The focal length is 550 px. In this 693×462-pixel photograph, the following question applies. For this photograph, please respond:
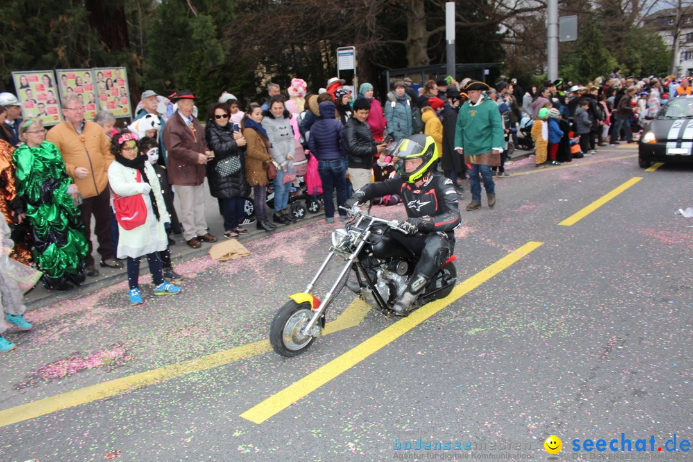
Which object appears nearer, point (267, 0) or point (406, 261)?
point (406, 261)

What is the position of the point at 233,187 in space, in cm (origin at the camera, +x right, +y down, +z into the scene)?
(-157, -61, 770)

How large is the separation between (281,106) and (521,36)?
18.9 m

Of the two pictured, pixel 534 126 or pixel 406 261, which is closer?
pixel 406 261

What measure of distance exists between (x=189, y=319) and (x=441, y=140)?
20.7 ft

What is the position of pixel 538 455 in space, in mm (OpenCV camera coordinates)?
(1100, 1288, 3154)

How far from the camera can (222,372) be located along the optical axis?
423 cm

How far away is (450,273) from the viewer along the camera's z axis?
205 inches

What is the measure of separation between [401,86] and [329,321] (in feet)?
21.0

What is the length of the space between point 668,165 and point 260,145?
30.1ft

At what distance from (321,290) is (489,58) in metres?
23.4

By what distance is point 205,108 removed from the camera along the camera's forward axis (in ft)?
92.1

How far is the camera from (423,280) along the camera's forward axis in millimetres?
4727

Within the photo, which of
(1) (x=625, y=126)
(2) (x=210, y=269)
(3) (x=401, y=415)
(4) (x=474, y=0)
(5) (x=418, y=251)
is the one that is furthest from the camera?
(4) (x=474, y=0)

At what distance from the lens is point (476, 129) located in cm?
888

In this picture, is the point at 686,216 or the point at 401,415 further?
the point at 686,216

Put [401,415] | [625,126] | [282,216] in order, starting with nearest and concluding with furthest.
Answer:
[401,415]
[282,216]
[625,126]

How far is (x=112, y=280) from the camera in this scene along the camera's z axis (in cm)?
649

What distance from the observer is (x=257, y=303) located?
220 inches

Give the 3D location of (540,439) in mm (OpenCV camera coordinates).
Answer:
(1157, 1241, 3283)

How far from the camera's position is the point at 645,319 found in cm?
476

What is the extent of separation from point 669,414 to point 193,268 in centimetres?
523

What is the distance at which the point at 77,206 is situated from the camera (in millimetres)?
6508
